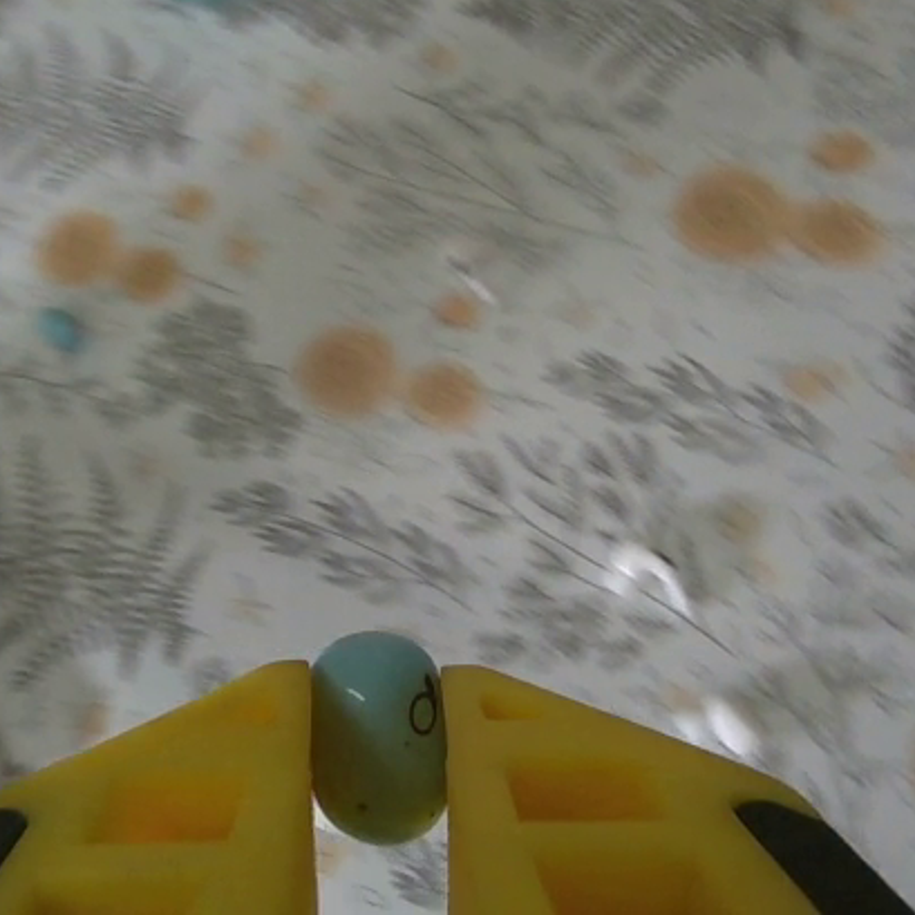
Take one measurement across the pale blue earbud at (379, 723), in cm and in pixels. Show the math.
Actual size ~ 2.1 cm
Endpoints: (379, 631), (379, 844)
Size in the image = 844 - 631 = 213 px
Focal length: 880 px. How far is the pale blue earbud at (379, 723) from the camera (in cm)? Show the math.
Distance from the camera = focal length * actual size / size in the image = 880 * 2.1 / 213 = 8.7 cm
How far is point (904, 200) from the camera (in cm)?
35.4
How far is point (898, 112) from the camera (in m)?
0.37
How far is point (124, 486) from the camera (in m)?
0.36
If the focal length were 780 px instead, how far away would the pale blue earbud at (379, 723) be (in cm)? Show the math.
Distance from the camera = focal length * actual size / size in the image = 780 * 2.1 / 213 = 7.7 cm
